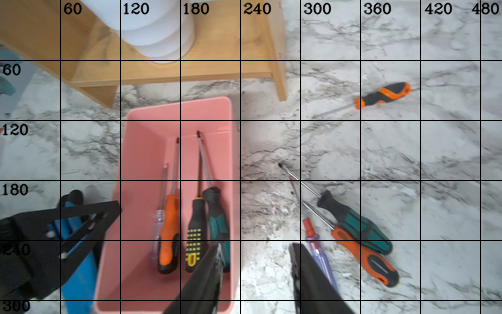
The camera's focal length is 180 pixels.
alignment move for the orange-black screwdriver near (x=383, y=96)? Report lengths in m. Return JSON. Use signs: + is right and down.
{"right_m": 0.205, "down_m": -0.043}
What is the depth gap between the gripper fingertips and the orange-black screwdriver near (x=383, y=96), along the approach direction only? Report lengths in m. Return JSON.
{"result_m": 0.226}
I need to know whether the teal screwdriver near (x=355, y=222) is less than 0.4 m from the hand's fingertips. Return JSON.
{"result": true}
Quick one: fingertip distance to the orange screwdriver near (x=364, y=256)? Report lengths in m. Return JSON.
{"result_m": 0.197}
